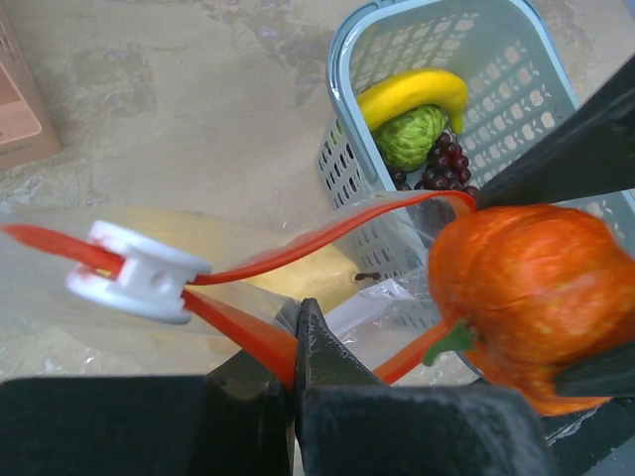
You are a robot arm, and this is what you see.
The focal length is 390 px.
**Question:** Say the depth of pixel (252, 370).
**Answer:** In camera coordinates, pixel (252, 370) has a depth of 3.2 inches.

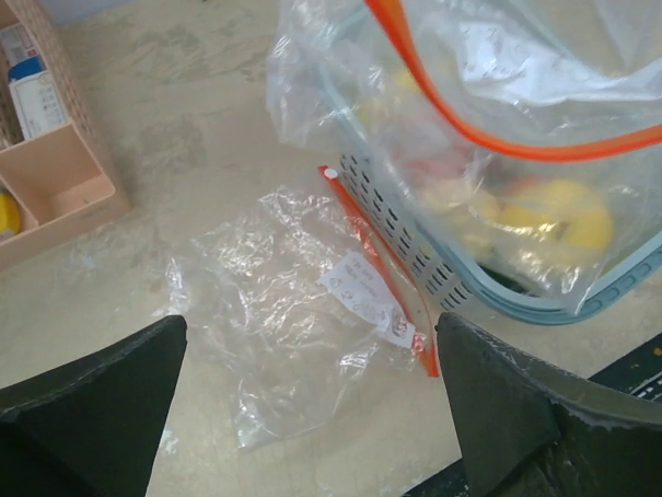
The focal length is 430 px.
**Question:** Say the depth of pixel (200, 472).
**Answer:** In camera coordinates, pixel (200, 472) has a depth of 15.4 inches.

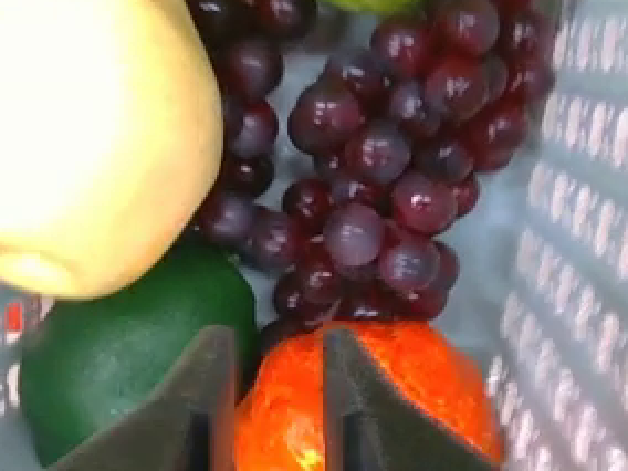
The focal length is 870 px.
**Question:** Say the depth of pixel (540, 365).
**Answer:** In camera coordinates, pixel (540, 365) has a depth of 9.7 inches.

